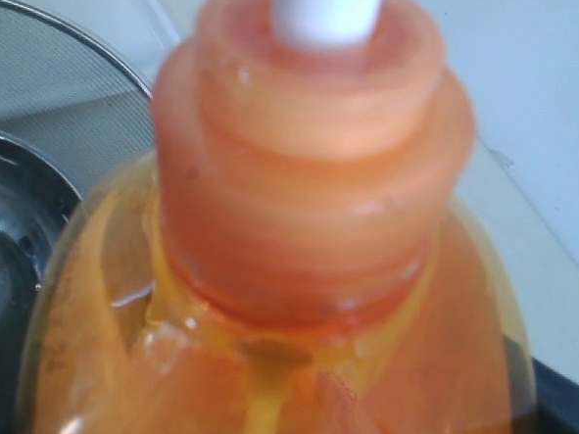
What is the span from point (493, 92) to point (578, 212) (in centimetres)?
11.9

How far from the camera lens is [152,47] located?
34.0cm

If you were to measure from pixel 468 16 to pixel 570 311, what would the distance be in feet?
0.825

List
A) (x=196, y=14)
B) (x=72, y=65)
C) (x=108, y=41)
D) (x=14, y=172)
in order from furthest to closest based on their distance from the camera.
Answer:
(x=196, y=14) > (x=108, y=41) > (x=72, y=65) > (x=14, y=172)

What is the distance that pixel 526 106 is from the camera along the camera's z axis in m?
0.396

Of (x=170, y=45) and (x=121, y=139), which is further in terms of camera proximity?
(x=170, y=45)

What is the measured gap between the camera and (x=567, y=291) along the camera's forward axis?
39.2 centimetres

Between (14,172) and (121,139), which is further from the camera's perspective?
(121,139)

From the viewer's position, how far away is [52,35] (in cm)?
23.0

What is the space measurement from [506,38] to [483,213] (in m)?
0.141

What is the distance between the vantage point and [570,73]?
36.1 cm

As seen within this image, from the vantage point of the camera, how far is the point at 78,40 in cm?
22.8

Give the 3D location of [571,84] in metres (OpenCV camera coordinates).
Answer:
(0.210, -0.099, 0.364)

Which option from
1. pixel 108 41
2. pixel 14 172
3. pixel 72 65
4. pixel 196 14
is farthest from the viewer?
pixel 196 14

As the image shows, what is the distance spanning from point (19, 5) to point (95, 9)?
0.396ft

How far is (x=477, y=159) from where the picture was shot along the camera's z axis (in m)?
0.424

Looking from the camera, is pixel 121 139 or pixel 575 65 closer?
pixel 121 139

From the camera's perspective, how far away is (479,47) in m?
0.409

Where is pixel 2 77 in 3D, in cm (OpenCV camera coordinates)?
(-14.9, -7.2, 24.7)

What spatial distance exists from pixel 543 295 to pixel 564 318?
0.89 inches

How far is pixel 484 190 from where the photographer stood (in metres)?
0.411

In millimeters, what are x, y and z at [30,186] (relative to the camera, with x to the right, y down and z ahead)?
(-115, -14, 214)

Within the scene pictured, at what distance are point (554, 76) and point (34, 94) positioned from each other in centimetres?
35.9
